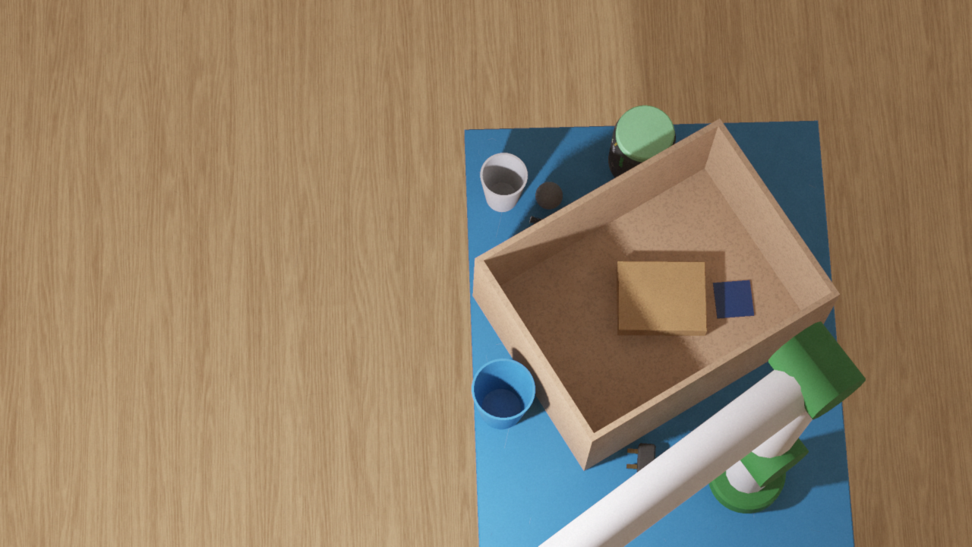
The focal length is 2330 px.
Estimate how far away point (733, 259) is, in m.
3.368
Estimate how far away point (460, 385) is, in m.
4.019
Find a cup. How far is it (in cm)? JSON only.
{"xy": [503, 392], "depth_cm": 329.7}
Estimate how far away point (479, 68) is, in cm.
420.3
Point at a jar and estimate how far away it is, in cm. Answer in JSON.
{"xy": [639, 137], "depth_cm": 329.7}
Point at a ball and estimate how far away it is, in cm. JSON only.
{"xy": [549, 195], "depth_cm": 335.4}
